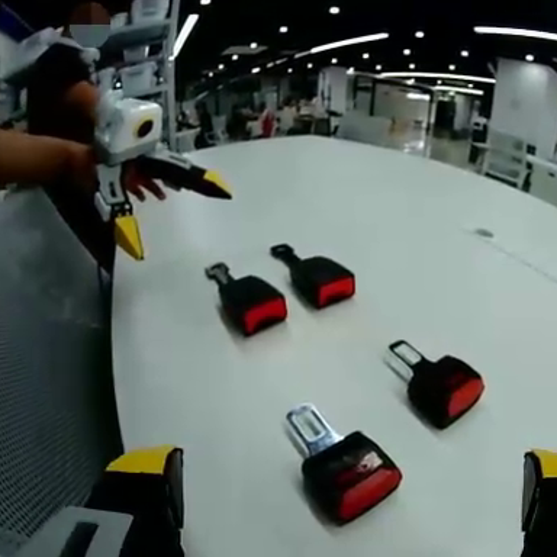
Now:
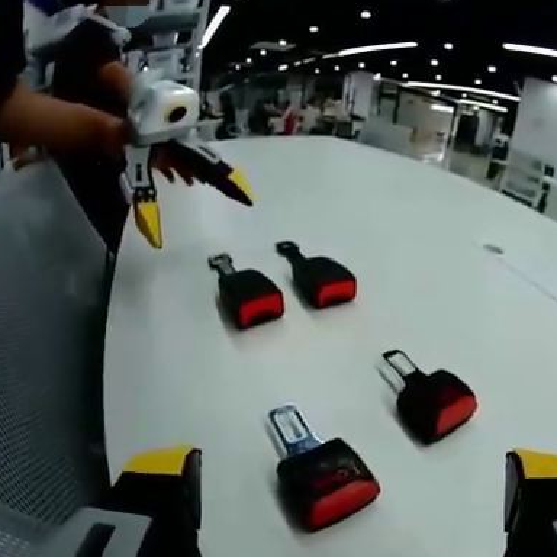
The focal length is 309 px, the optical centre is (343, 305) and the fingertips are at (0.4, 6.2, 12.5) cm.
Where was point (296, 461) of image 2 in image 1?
[319, 459]
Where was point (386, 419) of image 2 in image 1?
[399, 409]
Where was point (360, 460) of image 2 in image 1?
[381, 450]
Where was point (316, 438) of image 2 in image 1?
[335, 435]
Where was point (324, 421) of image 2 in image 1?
[340, 417]
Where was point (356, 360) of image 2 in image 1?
[362, 354]
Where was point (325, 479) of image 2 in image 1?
[349, 472]
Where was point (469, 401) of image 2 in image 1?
[476, 383]
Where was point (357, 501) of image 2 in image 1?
[382, 490]
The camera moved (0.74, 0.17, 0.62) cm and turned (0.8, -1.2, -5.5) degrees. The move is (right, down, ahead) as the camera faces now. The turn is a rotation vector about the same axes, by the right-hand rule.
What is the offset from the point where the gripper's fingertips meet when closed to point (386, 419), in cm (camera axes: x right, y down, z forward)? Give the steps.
Match in image 1: (399, 409)
Lens distortion: small
Corrected for the turn = (399, 409) rotated by (-0.8, 1.2, 5.5) degrees = (395, 419)
Shift in x = 395 - 386 = 9 px, too small to triangulate
Depth by eye ≈ 22.5 cm
Right of the camera ≈ 3.3 cm
Down from the camera ≈ 8.9 cm
From the fingertips = (right, down, depth) - fingertips = (3.3, 8.9, 22.5) - (0.4, 6.2, 12.5) = (2.9, 2.7, 10.0) cm
Is that point where the fingertips would close? no
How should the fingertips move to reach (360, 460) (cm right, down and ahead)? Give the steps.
Match in image 1: (381, 450)
Lens distortion: significant, but it mostly cancels in the depth
Corrected for the turn = (381, 450) rotated by (-0.8, 1.2, 5.5) degrees = (373, 459)
Shift in x = 373 - 360 = 13 px
Pixels from centre = 373 - 343 = 30 px
Depth = (focal length × move right - pixels from centre × move ahead) / shift = (309 × 0.74 - 30 × 0.62) / 13 = (228.66 - 18.6) / 13 = 210.06 / 13 = 16.2 cm
Right of the camera ≈ 1.0 cm
Down from the camera ≈ 9.0 cm
From the fingertips = (right, down, depth) - fingertips = (1.0, 9.0, 16.2) - (0.4, 6.2, 12.5) = (0.6, 2.8, 3.7) cm
Is that point where the fingertips would close? no
